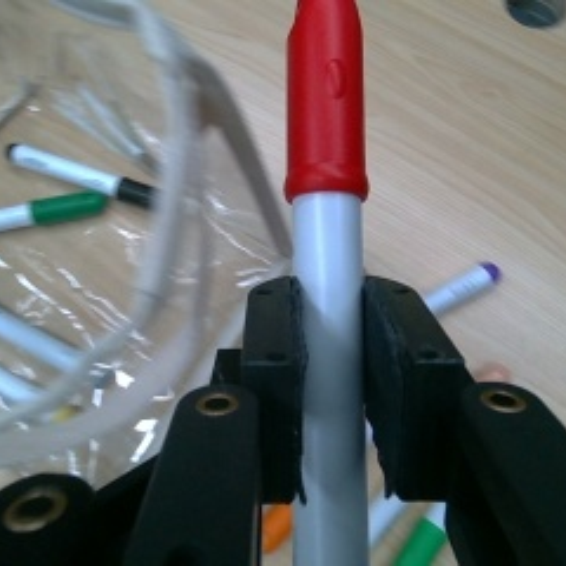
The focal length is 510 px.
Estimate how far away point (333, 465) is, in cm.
9.6
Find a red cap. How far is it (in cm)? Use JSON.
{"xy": [326, 107], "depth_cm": 11.0}
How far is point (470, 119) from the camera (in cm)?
36.6
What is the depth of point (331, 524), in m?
0.094
